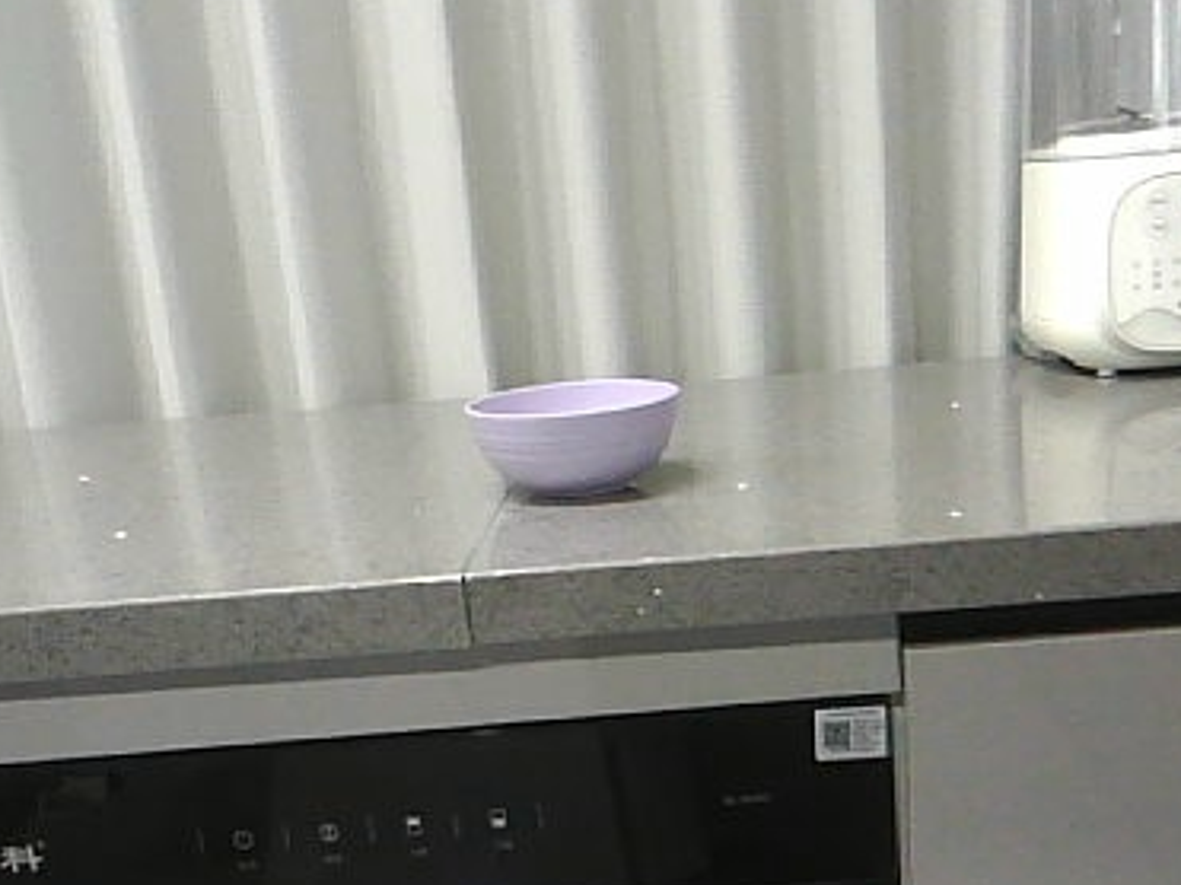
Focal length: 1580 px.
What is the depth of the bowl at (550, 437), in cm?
96.8
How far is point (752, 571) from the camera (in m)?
0.81
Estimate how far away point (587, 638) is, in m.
0.83
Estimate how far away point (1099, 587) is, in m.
0.82
